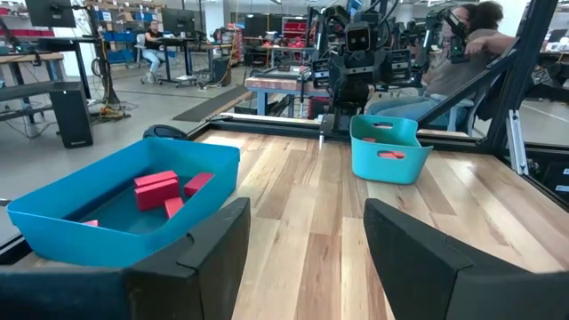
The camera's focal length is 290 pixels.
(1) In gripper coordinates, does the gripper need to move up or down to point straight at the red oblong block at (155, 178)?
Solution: Down.
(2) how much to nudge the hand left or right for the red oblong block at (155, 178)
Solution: Left: 0.216 m.
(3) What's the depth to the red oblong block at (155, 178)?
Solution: Roughly 0.448 m.
